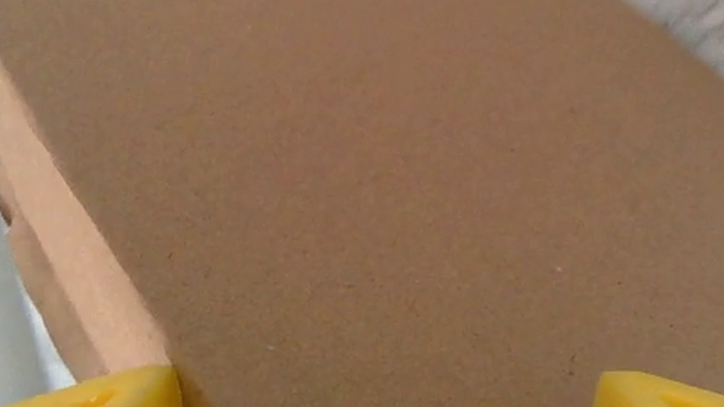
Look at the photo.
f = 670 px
The sideways correction needed to align the end effector with the cardboard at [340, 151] is 0.9 centimeters to the left.
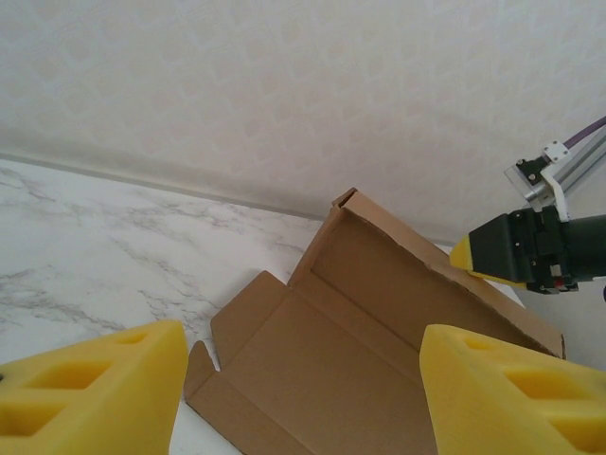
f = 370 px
The sideways correction needed to align the end effector with the cardboard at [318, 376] is 1.4 centimeters to the right.
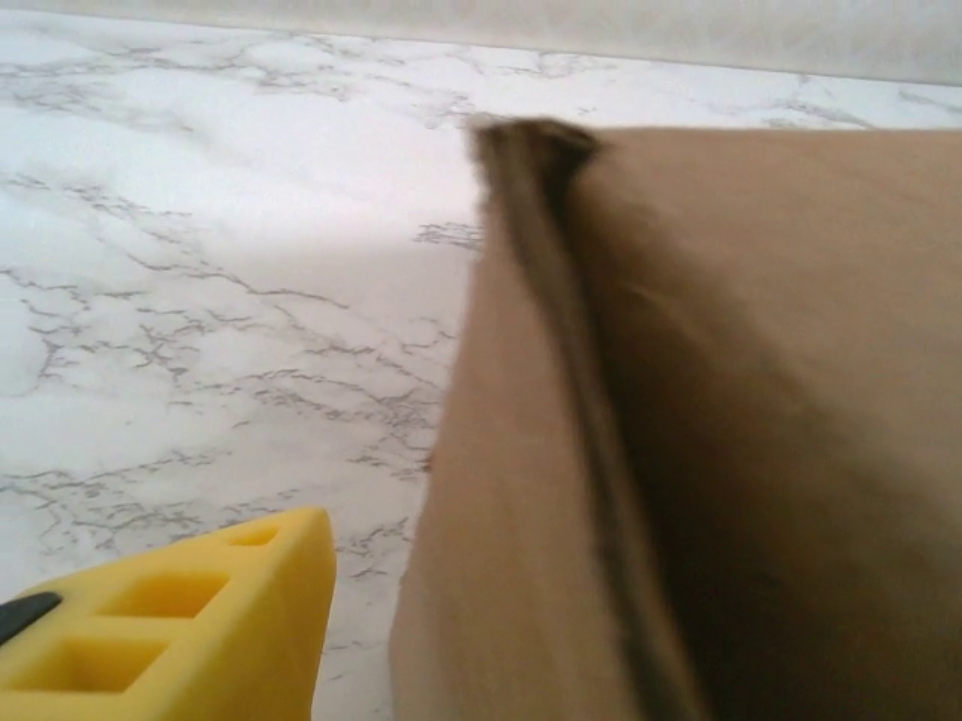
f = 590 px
The sideways correction needed to align the end effector with the marble is 10.3 centimeters to the left.
